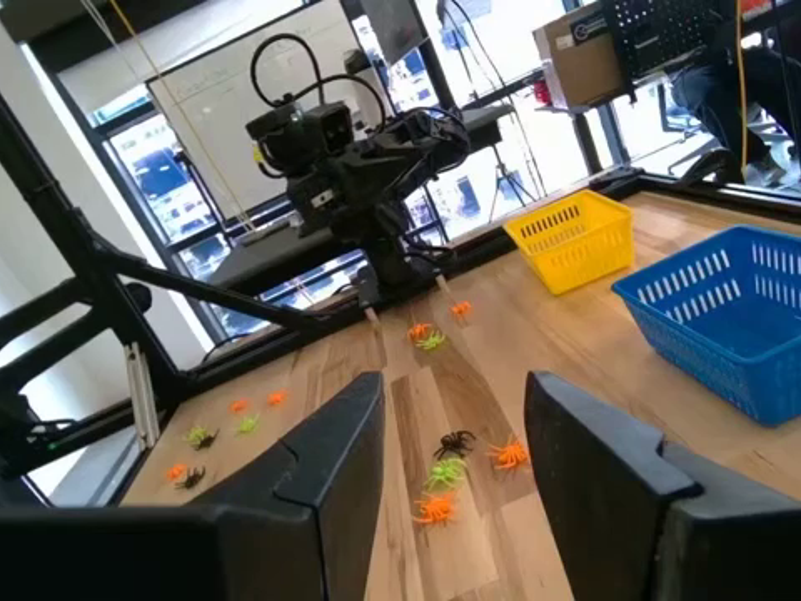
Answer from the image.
in-hand camera vertical offset from the gripper axis to the black spider at <454, 441> (cm): 19.2 down
gripper advance to level with the black spider at <454, 441> (cm): 26.1
